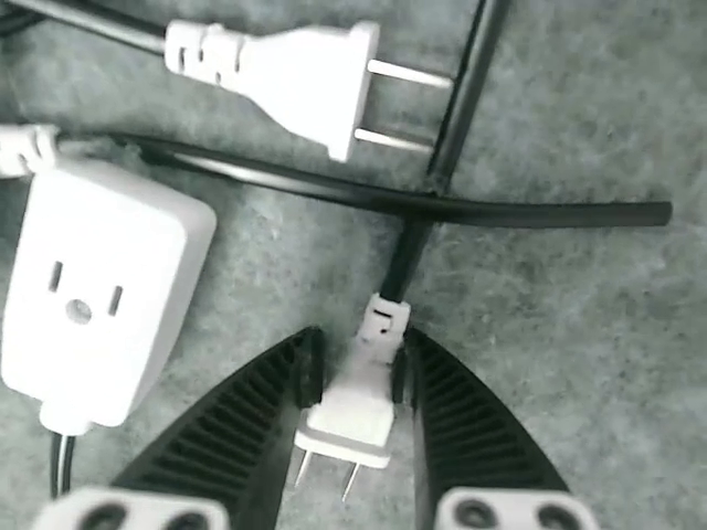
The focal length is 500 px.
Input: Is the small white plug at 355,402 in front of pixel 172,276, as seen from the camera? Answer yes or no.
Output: No.
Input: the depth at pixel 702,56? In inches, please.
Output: About 4.1 in.
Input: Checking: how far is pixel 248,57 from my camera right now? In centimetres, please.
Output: About 10.5 cm.
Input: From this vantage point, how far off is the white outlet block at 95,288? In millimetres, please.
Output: About 107 mm.
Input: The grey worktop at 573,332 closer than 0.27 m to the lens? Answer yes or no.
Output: Yes.
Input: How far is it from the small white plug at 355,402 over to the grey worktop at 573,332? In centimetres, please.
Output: About 5.8 cm.
